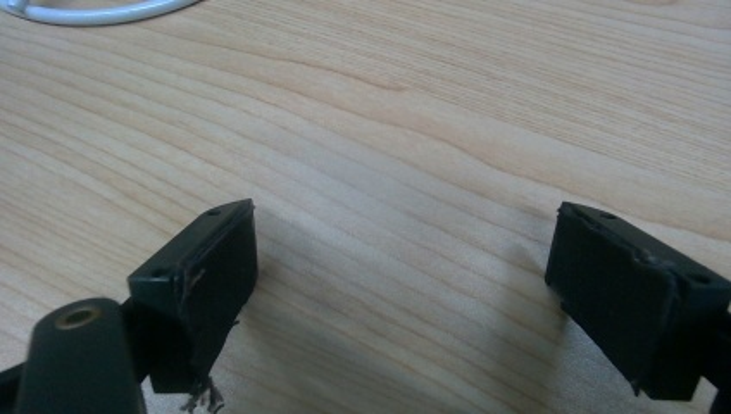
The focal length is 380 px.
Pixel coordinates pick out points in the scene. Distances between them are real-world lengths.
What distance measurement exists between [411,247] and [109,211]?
10.2 centimetres

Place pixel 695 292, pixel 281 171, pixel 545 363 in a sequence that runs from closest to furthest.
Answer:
1. pixel 695 292
2. pixel 545 363
3. pixel 281 171

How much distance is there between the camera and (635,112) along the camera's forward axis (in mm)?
137

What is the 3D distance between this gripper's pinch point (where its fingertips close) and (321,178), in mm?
34

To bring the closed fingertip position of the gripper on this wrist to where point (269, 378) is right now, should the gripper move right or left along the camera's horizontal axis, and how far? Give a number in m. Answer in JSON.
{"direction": "left", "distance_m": 0.034}

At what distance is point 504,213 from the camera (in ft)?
0.401

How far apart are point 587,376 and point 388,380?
52 millimetres

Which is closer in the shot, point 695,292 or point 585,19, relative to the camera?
point 695,292

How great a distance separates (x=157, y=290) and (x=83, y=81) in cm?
13.9

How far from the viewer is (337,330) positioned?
0.106 m

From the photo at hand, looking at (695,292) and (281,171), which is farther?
(281,171)

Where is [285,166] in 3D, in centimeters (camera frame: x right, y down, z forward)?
(-2.8, -1.4, 13.2)

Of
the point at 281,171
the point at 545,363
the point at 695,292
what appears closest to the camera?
the point at 695,292

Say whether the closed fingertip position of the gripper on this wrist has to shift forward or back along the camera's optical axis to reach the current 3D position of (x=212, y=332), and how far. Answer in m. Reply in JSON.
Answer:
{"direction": "back", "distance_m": 0.036}

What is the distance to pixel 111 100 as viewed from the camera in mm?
150

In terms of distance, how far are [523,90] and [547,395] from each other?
0.106m

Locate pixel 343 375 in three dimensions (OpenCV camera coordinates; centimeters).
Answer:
(-0.6, 4.5, 10.0)

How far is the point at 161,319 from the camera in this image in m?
0.067

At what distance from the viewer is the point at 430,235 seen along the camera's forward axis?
0.392 feet

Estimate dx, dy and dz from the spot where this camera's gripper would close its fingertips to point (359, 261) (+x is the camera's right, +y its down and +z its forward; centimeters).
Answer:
(-1.0, 1.0, 0.3)

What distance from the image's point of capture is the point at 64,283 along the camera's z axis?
11.4 cm

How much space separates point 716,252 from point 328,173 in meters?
0.122

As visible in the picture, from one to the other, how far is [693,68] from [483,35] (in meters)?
0.082

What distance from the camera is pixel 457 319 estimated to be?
4.18 inches

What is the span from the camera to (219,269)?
80 mm

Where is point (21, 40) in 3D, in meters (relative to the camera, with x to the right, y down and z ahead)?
(-0.154, -0.075, 0.168)

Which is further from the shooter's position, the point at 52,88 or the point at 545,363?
the point at 52,88
